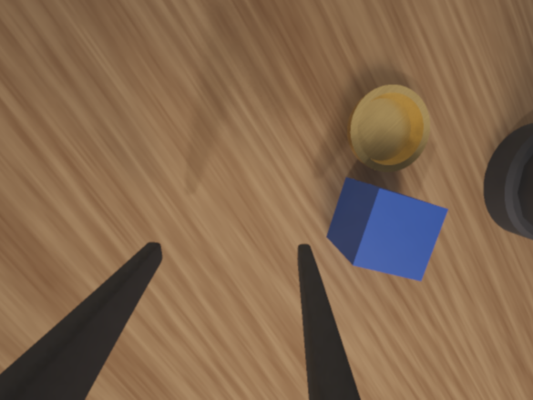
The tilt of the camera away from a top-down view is 14 deg.
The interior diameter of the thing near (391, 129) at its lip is 4.6 cm.
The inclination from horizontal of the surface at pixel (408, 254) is 0 deg.
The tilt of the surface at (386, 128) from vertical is 90 deg.
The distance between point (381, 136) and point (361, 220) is 6.5 cm.
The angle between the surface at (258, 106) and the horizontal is 0 deg.
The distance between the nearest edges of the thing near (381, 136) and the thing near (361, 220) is 1.0 cm.
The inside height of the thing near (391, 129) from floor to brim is 1.0 cm.
